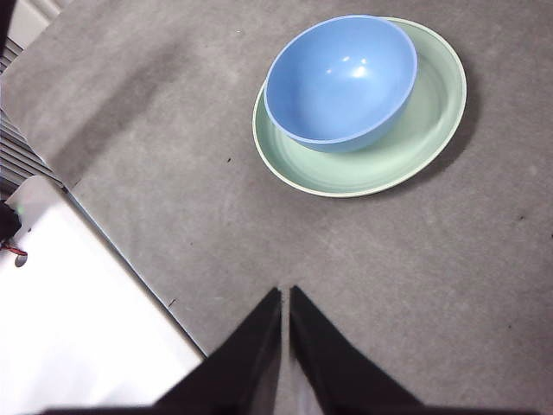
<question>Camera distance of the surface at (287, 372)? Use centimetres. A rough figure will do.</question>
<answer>32</answer>
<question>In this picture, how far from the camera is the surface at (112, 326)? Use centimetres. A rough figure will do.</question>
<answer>39</answer>
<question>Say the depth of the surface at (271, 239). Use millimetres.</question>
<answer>370</answer>
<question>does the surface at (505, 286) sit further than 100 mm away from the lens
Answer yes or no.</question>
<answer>yes</answer>
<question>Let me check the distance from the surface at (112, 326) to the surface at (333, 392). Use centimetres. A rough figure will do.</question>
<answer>38</answer>
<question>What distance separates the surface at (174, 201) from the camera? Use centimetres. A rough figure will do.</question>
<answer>43</answer>
